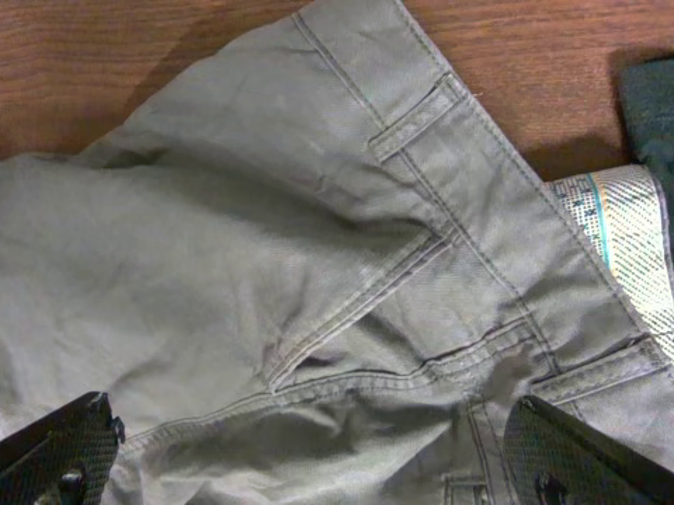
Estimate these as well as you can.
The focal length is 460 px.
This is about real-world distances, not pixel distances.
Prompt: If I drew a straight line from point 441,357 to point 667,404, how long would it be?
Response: That's roughly 9.7 centimeters.

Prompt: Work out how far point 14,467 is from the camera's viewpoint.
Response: Approximately 6.1 centimeters.

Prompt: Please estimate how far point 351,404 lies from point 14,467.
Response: ~19.8 centimeters

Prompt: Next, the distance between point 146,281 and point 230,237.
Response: Just about 6.3 centimeters.

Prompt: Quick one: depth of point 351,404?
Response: It's about 24.5 centimeters away.

